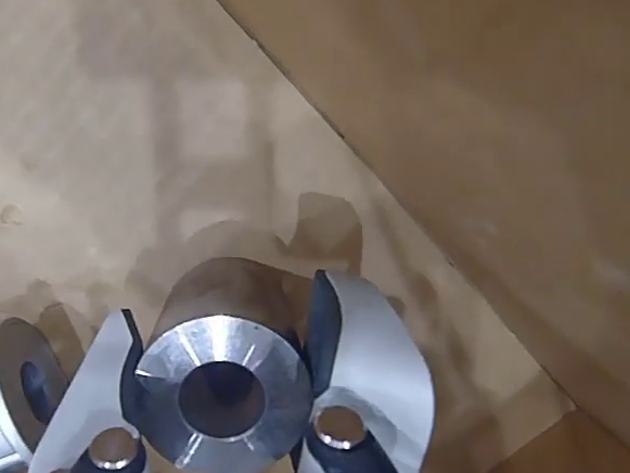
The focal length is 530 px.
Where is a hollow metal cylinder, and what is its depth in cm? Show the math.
Location: (221, 399)
Edge pixels: (144, 350), (310, 383)
Span in the image = √((310 - 144)² + (383 - 350)²) = 169 px
Real span ≈ 3.4 cm
Distance from the camera = focal length · real span / span in the image = 530 · 3.4 / 169 = 10.7 cm
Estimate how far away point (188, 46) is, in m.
0.134
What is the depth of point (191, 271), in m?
0.151
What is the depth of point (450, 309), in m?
0.156
